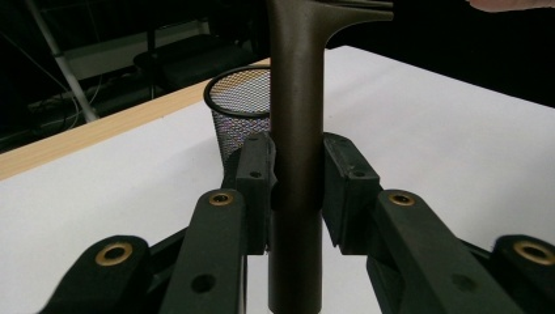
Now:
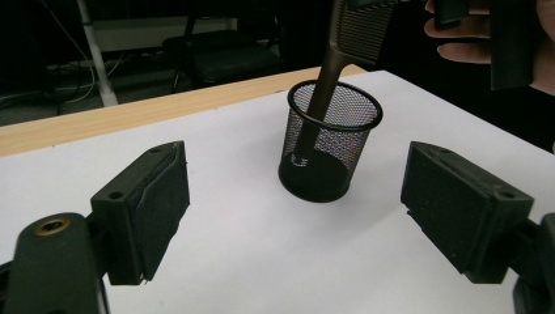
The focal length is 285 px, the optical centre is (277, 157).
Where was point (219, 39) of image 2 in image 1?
[189, 46]
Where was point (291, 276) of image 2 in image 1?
hidden
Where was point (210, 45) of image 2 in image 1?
[180, 53]
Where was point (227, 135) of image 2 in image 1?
[173, 142]
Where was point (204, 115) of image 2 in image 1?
[151, 126]
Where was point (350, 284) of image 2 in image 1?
hidden
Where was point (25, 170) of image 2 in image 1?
out of view
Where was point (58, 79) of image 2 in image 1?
[44, 114]
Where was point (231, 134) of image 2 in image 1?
[177, 140]
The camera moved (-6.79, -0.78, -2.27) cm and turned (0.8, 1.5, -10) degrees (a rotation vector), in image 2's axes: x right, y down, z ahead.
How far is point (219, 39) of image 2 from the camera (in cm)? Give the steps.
Match in image 1: (189, 46)
Lens distortion: small
With the camera's turn undone = (189, 46) rotated by (-0.8, -1.5, 10) degrees = (202, 35)
Parallax in x = 202 - 219 = -17 px
Pixels from centre = 202 - 277 = -75 px
Depth = (focal length * move right - pixels from centre * move ahead) / parallax = (285 * (-6.79) - (-75) * (-2.27)) / (-17) = (-1935.15 - 170.25) / (-17) = -2105.4 / (-17) = 123.8 cm
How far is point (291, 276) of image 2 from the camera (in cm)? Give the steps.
Match in image 1: hidden, so can't triangulate
Depth by eye: about 23.6 cm
